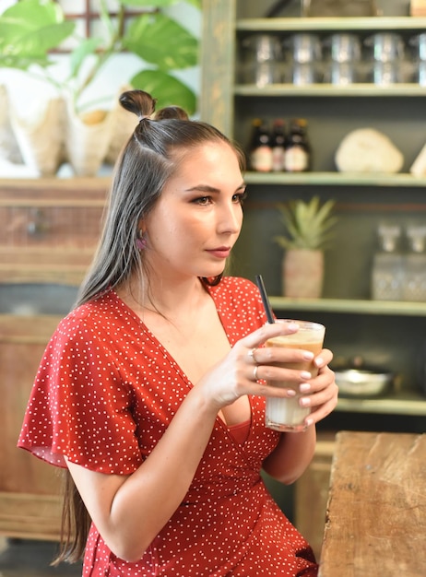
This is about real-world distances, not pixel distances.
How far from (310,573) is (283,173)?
6.31ft

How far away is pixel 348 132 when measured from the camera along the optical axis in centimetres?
335

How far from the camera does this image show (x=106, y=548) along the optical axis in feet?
4.69

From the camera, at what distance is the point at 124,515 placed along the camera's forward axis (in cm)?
130

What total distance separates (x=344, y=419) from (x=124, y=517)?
7.30 ft

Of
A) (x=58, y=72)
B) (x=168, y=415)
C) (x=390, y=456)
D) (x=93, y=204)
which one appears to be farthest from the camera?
(x=58, y=72)

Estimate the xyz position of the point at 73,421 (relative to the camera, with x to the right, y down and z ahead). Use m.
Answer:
(-0.24, 0.23, 1.38)

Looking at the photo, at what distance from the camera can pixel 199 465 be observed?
144 cm

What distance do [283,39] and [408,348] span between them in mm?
1376

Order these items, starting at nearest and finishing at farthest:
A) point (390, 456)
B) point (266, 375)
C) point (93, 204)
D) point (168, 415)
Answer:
point (266, 375) < point (168, 415) < point (390, 456) < point (93, 204)

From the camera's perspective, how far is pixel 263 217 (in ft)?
11.3

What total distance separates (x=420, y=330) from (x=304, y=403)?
89.8 inches

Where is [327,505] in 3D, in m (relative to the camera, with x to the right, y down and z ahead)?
(0.20, 0.38, 1.41)

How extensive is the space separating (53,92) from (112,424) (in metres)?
2.57

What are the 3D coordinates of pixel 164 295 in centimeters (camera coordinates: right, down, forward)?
(-9, 1, 153)

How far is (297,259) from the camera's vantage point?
318 cm

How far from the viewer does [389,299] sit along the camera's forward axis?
10.4 feet

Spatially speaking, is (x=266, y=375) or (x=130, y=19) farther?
(x=130, y=19)

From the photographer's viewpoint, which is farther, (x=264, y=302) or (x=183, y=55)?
(x=183, y=55)

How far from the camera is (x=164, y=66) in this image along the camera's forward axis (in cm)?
331

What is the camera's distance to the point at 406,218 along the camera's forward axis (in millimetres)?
3348

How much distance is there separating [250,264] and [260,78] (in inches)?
30.4

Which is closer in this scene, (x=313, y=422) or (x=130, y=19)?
(x=313, y=422)
